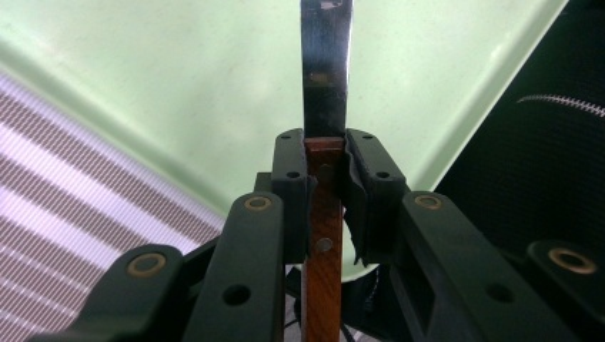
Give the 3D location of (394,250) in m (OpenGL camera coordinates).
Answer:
(0.025, -0.021, -0.083)

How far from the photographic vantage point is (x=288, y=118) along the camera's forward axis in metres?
0.163

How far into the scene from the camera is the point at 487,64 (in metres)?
0.198

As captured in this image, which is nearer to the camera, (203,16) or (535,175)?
(203,16)

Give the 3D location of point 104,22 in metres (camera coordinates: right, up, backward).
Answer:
(-0.085, 0.064, -0.132)

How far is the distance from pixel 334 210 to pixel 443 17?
15.2cm

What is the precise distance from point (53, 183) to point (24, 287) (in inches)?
1.92

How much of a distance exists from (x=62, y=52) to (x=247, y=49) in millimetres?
78

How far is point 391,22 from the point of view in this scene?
17.3 centimetres

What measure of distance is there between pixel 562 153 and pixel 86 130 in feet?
0.872

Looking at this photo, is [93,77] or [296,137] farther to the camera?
[93,77]

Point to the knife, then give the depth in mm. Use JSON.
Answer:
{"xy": [326, 86], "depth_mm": 96}

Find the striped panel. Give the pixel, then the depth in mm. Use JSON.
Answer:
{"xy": [64, 228], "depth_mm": 141}

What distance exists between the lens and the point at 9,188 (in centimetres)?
13.3

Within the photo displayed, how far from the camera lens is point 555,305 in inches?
2.18

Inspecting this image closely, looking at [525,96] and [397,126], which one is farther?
[525,96]

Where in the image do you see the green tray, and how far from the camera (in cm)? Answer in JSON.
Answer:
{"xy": [177, 86], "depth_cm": 14.4}

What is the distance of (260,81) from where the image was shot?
6.14 inches

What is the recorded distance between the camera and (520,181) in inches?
7.96

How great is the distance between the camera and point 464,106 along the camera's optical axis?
0.196m
